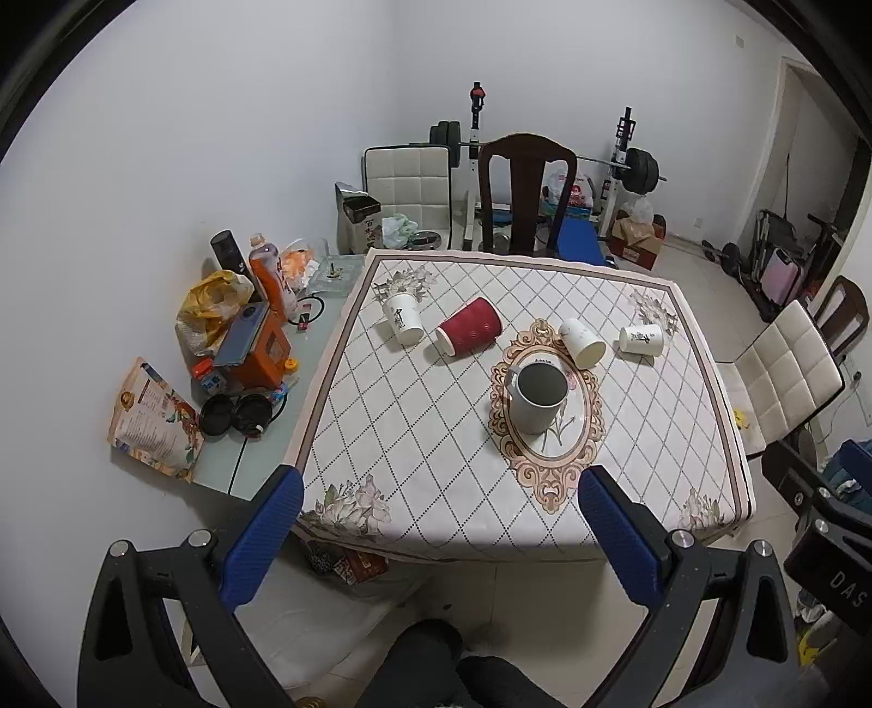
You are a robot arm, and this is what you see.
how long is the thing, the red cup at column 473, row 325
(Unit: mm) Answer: About 123 millimeters.
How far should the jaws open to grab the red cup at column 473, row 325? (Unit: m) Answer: Roughly 0.075 meters.
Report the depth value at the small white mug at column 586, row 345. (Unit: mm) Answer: Depth: 581 millimeters.
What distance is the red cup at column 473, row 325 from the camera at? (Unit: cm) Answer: It's roughly 61.6 centimeters from the lens.
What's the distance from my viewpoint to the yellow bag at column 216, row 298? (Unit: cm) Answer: It's about 55.7 centimeters away.
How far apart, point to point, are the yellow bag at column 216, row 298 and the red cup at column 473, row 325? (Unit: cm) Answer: Best guess: 52.1 centimeters.
